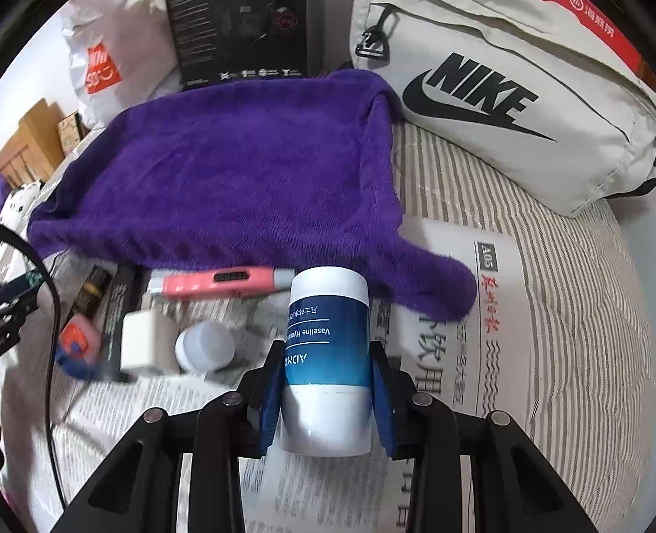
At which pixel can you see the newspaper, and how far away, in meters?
(443, 358), 0.121 meters

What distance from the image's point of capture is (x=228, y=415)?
6.4 cm

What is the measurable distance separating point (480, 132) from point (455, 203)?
0.083m

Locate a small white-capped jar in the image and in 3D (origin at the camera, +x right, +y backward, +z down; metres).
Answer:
(204,347), at (-0.054, -0.104, 0.035)

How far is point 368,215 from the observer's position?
0.127 metres

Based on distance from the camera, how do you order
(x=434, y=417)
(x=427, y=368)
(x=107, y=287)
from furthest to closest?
(x=107, y=287), (x=427, y=368), (x=434, y=417)

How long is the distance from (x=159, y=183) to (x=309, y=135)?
0.138 m

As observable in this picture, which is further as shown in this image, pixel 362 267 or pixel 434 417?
pixel 362 267

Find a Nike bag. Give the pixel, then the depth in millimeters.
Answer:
(516, 102), 146 millimeters

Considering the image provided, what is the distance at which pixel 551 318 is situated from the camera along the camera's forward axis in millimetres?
133

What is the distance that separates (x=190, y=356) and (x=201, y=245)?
5.5cm

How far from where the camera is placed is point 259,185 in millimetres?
181

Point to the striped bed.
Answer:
(573,263)

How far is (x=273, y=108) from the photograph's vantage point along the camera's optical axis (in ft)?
0.782

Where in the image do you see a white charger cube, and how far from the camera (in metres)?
(142, 345), 0.099 metres

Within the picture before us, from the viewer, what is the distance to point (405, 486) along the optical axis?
87 mm

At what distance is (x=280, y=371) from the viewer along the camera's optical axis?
93 millimetres

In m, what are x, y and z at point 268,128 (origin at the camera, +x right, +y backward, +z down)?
(-0.056, -0.224, -0.131)

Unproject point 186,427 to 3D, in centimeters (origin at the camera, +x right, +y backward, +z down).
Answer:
(-4.3, -6.2, 4.8)

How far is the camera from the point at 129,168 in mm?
209

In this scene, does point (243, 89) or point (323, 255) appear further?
point (243, 89)

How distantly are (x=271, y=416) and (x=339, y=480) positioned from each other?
2.14 inches

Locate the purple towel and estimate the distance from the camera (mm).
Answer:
(244, 168), 193 mm
